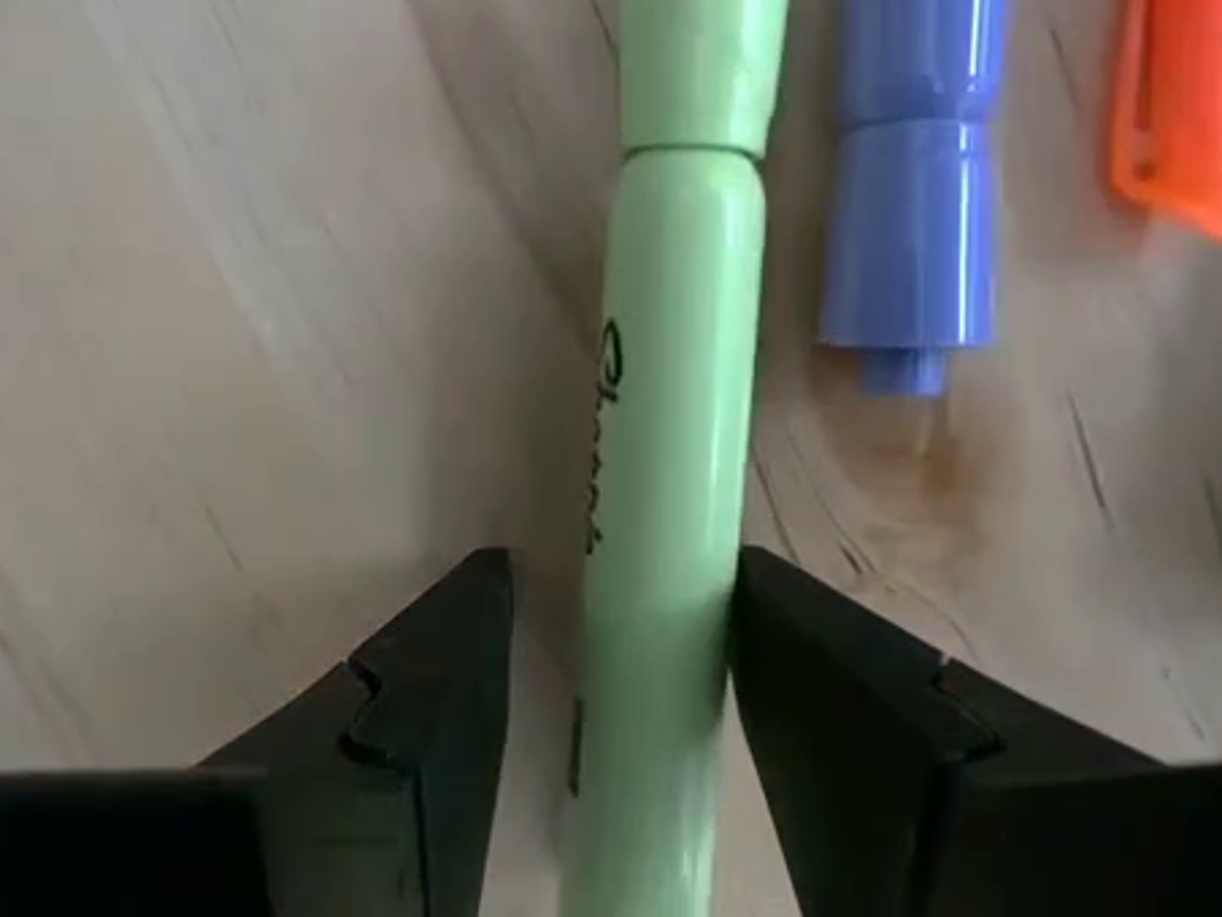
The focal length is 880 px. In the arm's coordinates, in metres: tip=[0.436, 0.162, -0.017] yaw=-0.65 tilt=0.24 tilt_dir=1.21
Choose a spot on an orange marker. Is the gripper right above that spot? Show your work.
Orange marker: pixel (1209, 20)
Going straight down, the gripper lands at: (628, 581)
Offset right in the image ~ 0.057 m
Offset up in the image ~ 0.062 m
Image right, in the arm's axes = (cos(yaw), sin(yaw)) = (cos(-0.65), sin(-0.65)) = (0.796, -0.605)
Image up, in the arm's axes = (-sin(yaw), cos(yaw)) = (0.605, 0.796)
Move = offset right * image right + offset up * image up = 0.057 * (0.796, -0.605) + 0.062 * (0.605, 0.796) = (0.083, 0.015) m
New position = tip + move = (0.436, 0.162) + (0.083, 0.015) = (0.519, 0.177) m
Length of the move = sqrt(0.083**2 + 0.015**2) = 0.084 m
Lined up (within 0.02 m)? 0.084 >= 0.02, so no
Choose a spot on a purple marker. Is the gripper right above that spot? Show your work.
Purple marker: pixel (909, 309)
Going straight down, the gripper lands at: (628, 581)
Offset right in the image ~ 0.026 m
Offset up in the image ~ 0.034 m
Image right, in the arm's axes = (cos(yaw), sin(yaw)) = (cos(-0.65), sin(-0.65)) = (0.796, -0.605)
Image up, in the arm's axes = (-sin(yaw), cos(yaw)) = (0.605, 0.796)
Move = offset right * image right + offset up * image up = 0.026 * (0.796, -0.605) + 0.034 * (0.605, 0.796) = (0.041, 0.011) m
New position = tip + move = (0.436, 0.162) + (0.041, 0.011) = (0.477, 0.173) m
Length of the move = sqrt(0.041**2 + 0.011**2) = 0.042 m
Lined up (within 0.02 m)? 0.042 >= 0.02, so no
